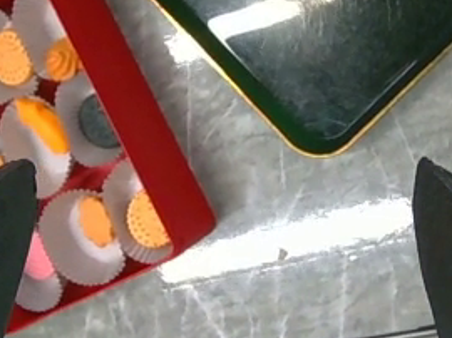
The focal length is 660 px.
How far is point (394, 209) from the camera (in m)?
0.457
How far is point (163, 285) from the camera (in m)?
0.537
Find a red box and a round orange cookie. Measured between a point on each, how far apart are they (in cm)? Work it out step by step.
Red box: pixel (148, 139), depth ≈ 48.1 cm
Round orange cookie: pixel (143, 223), depth ≈ 51.2 cm
Difference in the image plane ≈ 6.8 cm
Depth difference = 51.2 - 48.1 = 3.1 cm
Total distance = √(difference in the image plane² + depth difference²) = √(6.8² + 3.1²) = 7.5 cm
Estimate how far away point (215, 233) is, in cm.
51.3
